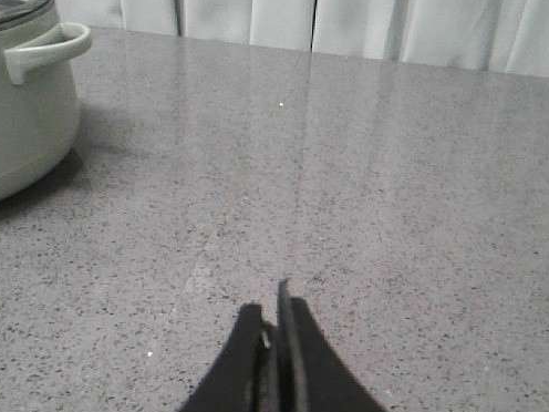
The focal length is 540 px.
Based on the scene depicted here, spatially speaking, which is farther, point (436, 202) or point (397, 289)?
point (436, 202)

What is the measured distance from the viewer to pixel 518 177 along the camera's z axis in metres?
0.502

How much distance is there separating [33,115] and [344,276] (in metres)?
0.249

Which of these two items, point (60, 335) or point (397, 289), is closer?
point (60, 335)

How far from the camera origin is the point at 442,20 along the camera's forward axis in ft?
2.360

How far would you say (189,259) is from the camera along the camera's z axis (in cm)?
37.8

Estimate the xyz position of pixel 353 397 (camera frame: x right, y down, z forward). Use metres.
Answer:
(0.011, 0.027, 0.078)

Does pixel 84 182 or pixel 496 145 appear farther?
pixel 496 145

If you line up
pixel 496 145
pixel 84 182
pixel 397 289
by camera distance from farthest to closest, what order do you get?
pixel 496 145 > pixel 84 182 > pixel 397 289

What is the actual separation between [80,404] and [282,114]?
387mm

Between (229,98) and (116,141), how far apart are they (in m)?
0.158

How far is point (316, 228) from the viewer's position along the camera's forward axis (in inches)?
16.41

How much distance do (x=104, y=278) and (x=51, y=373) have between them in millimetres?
76

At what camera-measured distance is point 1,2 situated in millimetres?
459

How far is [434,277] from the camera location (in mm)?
379

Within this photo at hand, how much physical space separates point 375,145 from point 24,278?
0.340 meters

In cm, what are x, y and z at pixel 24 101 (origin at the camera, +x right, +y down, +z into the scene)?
(-17.5, -7.3, 37.9)

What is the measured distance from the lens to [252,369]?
3.40 inches

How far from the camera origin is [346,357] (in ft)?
1.034

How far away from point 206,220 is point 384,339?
0.162 meters

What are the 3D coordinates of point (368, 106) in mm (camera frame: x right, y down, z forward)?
(107, -113, 623)

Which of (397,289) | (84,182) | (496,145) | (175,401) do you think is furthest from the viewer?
(496,145)

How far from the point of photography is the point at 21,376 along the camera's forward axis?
0.291 meters
